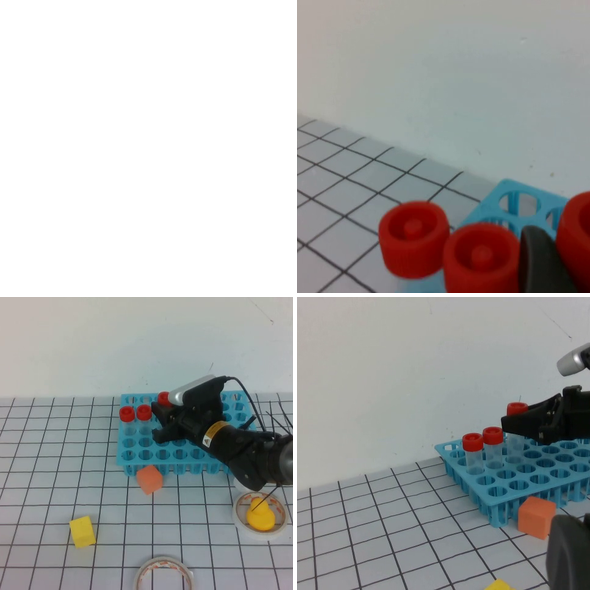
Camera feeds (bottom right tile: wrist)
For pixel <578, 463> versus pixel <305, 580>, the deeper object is pixel <578, 463>.
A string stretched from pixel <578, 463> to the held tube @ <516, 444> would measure 9.1 cm.
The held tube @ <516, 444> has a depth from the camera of 54.7 cm.
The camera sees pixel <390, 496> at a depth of 59.7 cm.
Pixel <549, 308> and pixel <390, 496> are 44.5 cm apart.
